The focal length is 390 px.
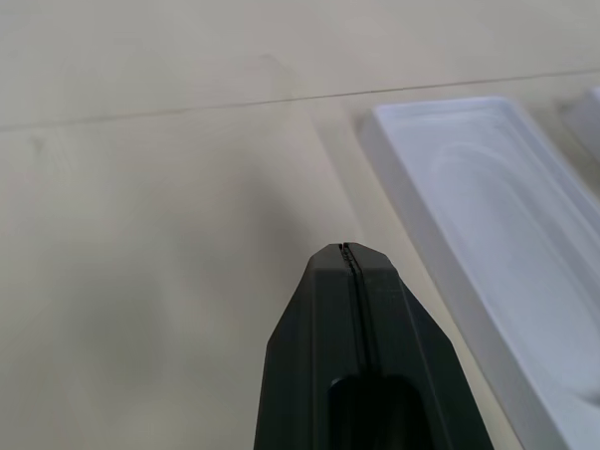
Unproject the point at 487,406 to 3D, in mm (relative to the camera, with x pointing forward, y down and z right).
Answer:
(136, 64, 66)

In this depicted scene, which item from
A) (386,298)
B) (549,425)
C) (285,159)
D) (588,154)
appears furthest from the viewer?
(588,154)

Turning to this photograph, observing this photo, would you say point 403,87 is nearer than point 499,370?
No

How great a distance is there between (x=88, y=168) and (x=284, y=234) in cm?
7.8

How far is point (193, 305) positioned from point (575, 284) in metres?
0.16

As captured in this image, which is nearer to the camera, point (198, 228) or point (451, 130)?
point (198, 228)

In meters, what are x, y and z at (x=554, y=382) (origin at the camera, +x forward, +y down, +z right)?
(0.144, 0.059, 0.096)

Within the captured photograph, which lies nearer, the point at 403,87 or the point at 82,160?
the point at 82,160

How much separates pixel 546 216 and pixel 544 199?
0.035 feet

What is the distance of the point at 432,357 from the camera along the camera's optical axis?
0.06 metres

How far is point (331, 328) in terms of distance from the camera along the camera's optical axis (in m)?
0.06

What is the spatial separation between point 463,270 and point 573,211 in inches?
3.33

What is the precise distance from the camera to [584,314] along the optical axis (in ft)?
0.54

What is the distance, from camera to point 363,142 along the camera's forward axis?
0.19m

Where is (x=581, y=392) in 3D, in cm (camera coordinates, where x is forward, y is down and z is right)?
(14.4, 6.3, 10.6)

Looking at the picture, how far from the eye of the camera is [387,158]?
0.609 feet

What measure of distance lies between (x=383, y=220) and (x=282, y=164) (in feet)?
0.16

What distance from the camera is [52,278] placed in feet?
0.41

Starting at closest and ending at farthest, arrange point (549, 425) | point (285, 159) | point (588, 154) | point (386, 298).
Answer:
1. point (386, 298)
2. point (549, 425)
3. point (285, 159)
4. point (588, 154)

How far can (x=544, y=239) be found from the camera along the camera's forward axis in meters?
0.18

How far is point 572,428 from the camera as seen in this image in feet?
0.44

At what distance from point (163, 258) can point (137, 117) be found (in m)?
0.07

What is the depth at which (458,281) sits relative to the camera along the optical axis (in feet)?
0.52
